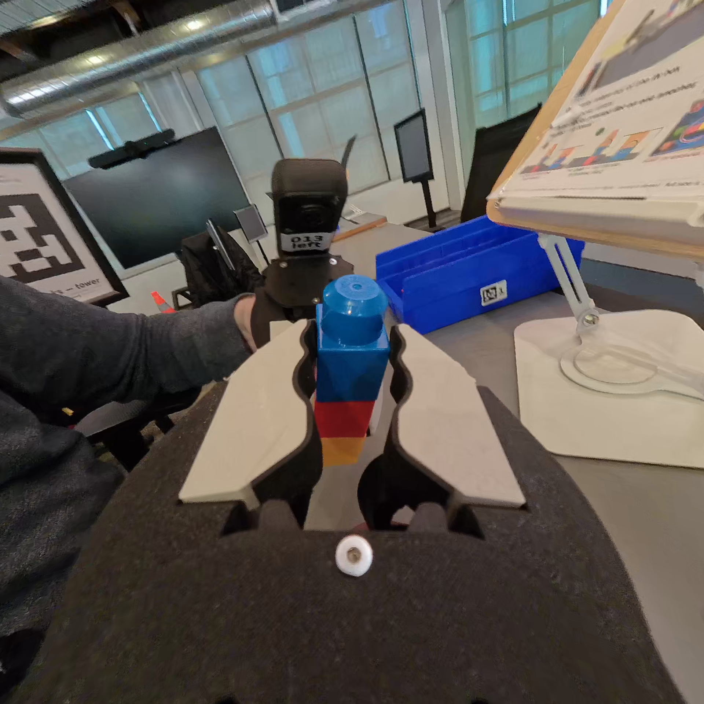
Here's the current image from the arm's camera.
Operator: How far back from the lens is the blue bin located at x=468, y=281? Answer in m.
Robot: Estimated at 0.438 m.
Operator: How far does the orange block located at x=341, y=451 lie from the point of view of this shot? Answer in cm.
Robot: Maybe 18.1 cm.
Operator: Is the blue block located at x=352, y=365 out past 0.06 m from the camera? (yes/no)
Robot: yes
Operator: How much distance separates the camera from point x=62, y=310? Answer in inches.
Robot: Depth: 13.3 in.
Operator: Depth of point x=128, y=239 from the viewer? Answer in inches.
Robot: It's roughly 133.3 in from the lens.
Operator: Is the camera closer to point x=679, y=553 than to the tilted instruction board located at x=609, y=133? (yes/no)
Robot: yes
